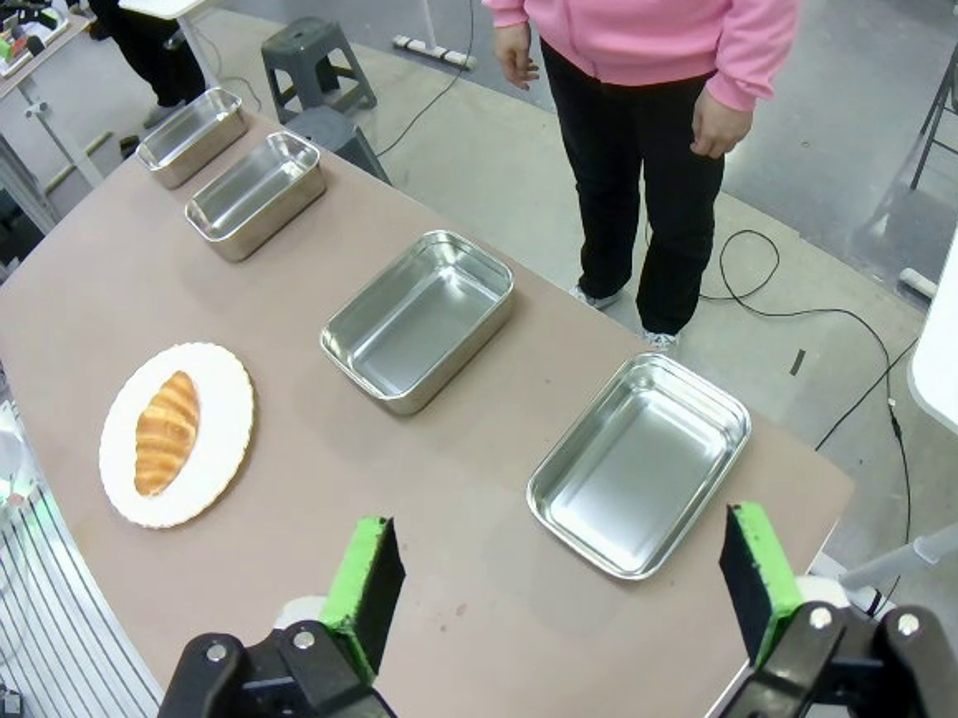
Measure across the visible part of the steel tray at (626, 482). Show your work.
True span ≈ 13.3 cm
Opposite edges: (583, 417), (701, 511)
Span in pixels = sqrt((701 - 583)^2 + (511 - 417)^2) = 151 px
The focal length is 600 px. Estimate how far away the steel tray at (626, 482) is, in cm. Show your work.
Distance from the camera = focal length * true span / span in pixels = 600 * 13.3 / 151 = 52.8 cm
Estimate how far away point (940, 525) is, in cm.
128.3
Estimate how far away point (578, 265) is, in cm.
182.5
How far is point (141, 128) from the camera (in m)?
2.379
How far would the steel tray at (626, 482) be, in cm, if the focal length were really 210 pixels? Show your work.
Distance from the camera = focal length * true span / span in pixels = 210 * 13.3 / 151 = 18.5 cm
